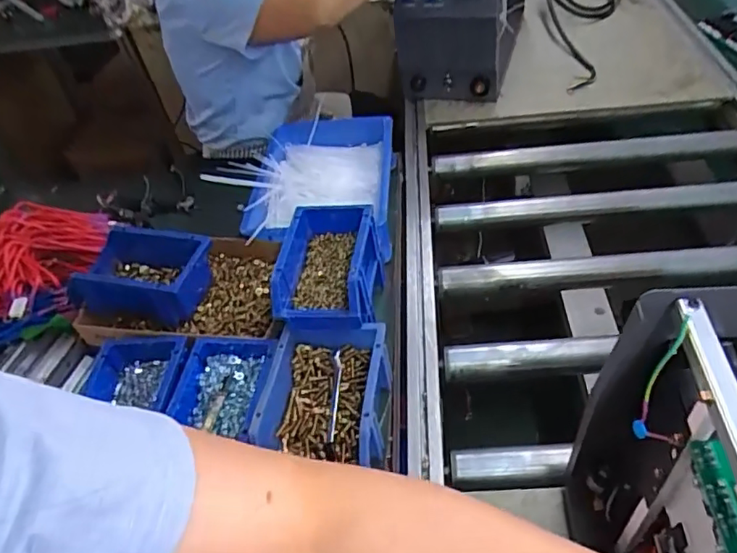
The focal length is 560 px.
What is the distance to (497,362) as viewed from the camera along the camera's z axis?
0.722 m

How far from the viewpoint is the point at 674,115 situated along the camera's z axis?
3.482 feet

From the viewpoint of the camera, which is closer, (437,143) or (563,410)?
(563,410)

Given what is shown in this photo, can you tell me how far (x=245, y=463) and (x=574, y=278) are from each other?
660 millimetres

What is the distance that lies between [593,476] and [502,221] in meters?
0.505

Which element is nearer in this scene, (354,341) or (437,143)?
(354,341)

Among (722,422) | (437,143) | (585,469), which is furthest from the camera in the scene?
(437,143)

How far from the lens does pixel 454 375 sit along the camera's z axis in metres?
0.740

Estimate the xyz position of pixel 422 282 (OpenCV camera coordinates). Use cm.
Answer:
(8.1, 0.8, 81.0)

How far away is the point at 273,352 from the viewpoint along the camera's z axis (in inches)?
25.06

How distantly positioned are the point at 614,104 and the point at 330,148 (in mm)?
565

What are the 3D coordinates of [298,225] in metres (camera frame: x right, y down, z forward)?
(-0.089, -0.066, 0.721)

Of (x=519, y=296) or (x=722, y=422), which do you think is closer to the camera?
(x=722, y=422)

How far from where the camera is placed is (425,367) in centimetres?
70.8

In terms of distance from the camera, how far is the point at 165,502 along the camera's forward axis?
0.232 m

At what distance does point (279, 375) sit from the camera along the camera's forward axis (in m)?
0.641

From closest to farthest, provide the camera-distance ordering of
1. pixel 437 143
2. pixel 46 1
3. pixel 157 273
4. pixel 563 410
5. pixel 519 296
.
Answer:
pixel 157 273 → pixel 563 410 → pixel 437 143 → pixel 519 296 → pixel 46 1

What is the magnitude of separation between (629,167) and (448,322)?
0.669 meters

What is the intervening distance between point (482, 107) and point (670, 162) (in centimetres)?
36.9

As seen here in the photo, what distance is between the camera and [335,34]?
3.980 ft

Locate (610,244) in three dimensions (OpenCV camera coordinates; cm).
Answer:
(42.2, -5.6, 93.9)

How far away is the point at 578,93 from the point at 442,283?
56.7 cm

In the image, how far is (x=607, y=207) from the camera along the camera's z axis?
0.904 meters
